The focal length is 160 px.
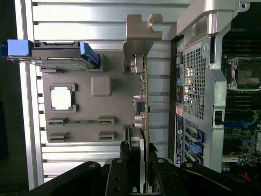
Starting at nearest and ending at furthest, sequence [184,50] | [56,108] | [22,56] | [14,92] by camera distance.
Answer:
1. [22,56]
2. [184,50]
3. [56,108]
4. [14,92]

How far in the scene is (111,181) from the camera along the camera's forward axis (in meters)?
0.08

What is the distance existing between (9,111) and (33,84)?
112.0 centimetres

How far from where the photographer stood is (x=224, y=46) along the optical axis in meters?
0.35

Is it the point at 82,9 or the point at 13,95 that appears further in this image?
the point at 13,95

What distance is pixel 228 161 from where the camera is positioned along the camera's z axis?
0.37 meters

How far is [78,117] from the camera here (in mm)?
369

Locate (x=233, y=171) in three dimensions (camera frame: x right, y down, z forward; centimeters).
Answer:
(24.4, 16.9, 37.5)

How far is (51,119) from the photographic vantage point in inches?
13.70

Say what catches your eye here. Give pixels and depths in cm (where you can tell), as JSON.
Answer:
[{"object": "gpu", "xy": [143, 94]}, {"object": "case wall", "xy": [196, 81], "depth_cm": 26.6}]

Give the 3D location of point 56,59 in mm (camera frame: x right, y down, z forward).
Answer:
(-97, -54, 212)

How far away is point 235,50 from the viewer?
0.35 metres

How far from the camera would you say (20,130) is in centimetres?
123.3

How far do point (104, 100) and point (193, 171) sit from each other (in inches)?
11.52

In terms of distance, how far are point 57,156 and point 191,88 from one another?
1.115 feet

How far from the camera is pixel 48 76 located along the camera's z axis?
35.6 centimetres

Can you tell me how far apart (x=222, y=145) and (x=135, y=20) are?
0.20 m

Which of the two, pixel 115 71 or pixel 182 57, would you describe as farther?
pixel 115 71
